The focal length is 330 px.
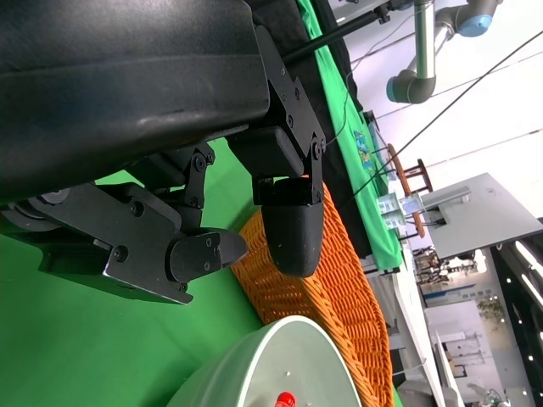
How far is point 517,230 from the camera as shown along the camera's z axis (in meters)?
1.163

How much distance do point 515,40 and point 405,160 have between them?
0.776 m

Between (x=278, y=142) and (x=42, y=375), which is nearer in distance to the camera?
(x=278, y=142)

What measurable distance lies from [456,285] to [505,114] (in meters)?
4.485

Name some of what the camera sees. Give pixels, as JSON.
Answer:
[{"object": "basket", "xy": [322, 289]}]

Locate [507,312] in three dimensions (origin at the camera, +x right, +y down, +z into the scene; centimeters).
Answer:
(382.6, 180.0, 543.6)

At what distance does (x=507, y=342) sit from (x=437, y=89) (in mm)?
5664

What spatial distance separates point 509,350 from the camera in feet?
18.116

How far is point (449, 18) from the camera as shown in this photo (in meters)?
1.425

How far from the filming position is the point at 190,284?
11.02 inches

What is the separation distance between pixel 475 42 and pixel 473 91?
0.239m

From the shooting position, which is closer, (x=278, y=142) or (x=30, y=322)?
(x=278, y=142)

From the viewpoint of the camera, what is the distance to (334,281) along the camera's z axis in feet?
1.548

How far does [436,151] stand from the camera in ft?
6.203

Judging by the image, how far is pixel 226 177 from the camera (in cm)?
39.4

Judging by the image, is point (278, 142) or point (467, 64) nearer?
point (278, 142)

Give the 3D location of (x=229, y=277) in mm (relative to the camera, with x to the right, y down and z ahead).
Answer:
(-48, 74, 333)

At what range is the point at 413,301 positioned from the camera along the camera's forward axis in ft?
4.288
